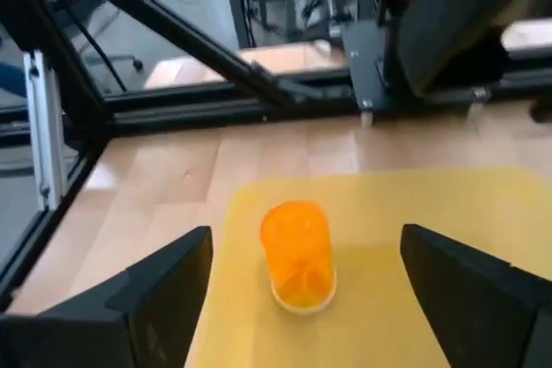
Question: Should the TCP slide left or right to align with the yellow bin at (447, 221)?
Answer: Right, as far as I can tell.

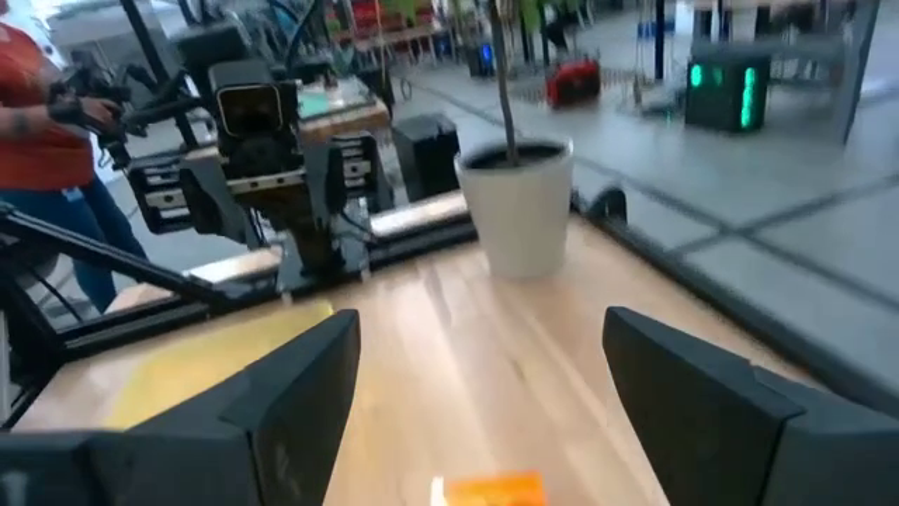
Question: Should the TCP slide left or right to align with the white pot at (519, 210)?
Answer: Right, as far as I can tell.

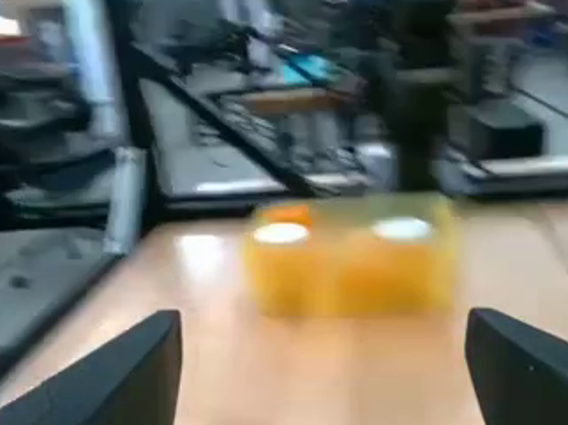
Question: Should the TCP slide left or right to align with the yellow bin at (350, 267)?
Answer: Right, as far as I can tell.

